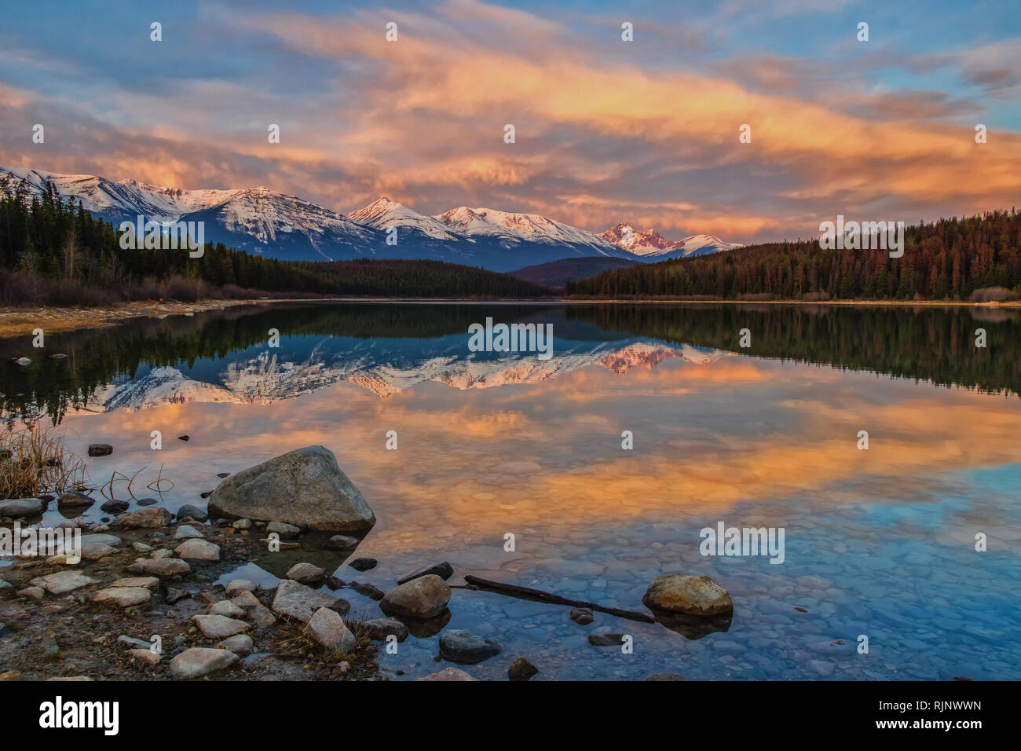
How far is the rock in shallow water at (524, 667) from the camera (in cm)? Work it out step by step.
Opposite edges: (507, 670), (538, 670)
Actual span ≈ 31.1 cm
Span in the image = 538 - 507 = 31 px
Focal length ≈ 650 px
Depth = focal length · actual span / span in the image = 650 · 31.1 / 31 = 652.1 cm
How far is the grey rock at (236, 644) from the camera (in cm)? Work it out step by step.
Opposite edges: (219, 644), (254, 644)
Actual span ≈ 37.6 cm
Span in the image = 254 - 219 = 35 px
Depth = focal length · actual span / span in the image = 650 · 37.6 / 35 = 698.3 cm
